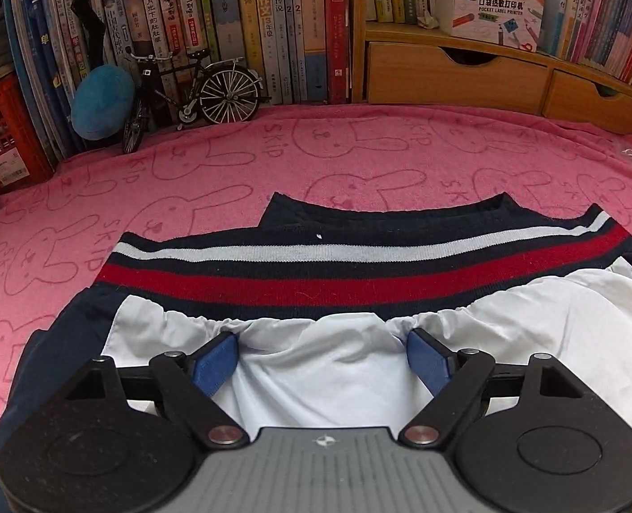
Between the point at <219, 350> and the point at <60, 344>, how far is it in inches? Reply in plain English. The distance from the point at <60, 344> to the point at <219, 350> is 3.4 inches.
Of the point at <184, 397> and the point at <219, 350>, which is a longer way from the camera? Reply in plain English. Depth comparison of the point at <184, 397> and the point at <219, 350>: the farther is the point at <219, 350>.
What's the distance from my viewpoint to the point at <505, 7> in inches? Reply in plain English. Relative to the camera, the point at <505, 7> sits at a depth of 9.2 inches.
